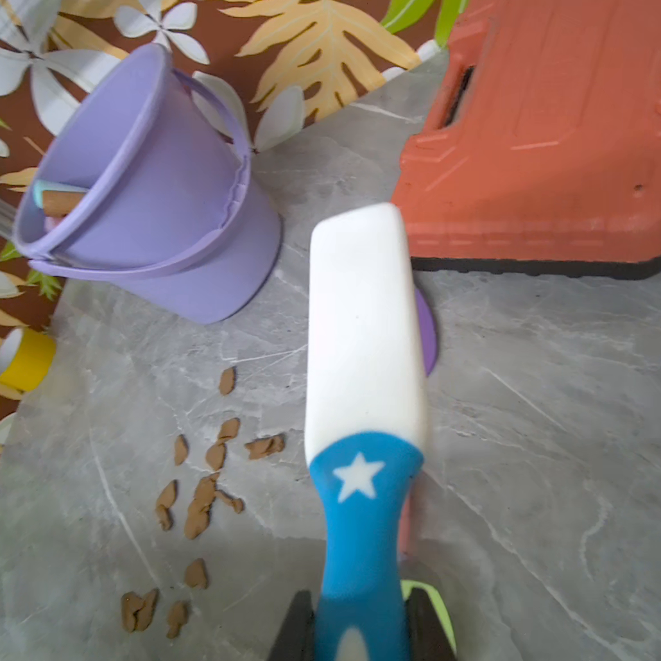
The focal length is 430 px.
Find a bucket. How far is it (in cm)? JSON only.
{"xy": [170, 230], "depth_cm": 36.9}
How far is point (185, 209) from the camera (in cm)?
36.9
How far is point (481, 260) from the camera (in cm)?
30.8
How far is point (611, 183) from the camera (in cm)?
23.9
